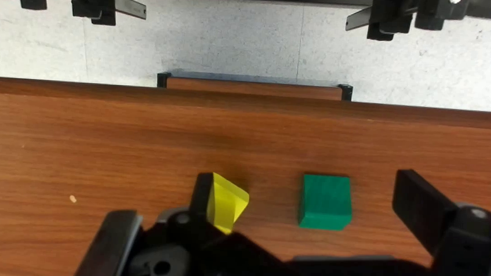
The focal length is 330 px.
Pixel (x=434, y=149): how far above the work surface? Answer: approx. 0.0 centimeters
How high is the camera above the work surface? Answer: approx. 20.8 centimeters
